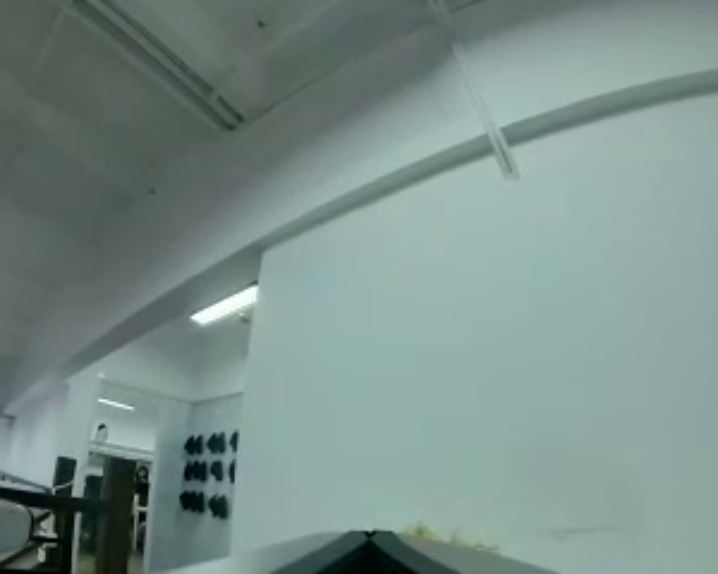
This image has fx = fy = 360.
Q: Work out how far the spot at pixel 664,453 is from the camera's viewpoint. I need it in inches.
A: 19.4 in
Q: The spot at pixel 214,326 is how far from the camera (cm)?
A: 440.3 cm
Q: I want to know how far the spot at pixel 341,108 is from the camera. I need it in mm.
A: 1754 mm
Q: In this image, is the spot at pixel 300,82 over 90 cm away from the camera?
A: Yes
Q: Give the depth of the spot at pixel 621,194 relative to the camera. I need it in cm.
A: 79.8 cm
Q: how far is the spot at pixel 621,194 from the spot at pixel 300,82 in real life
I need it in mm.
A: 1993 mm
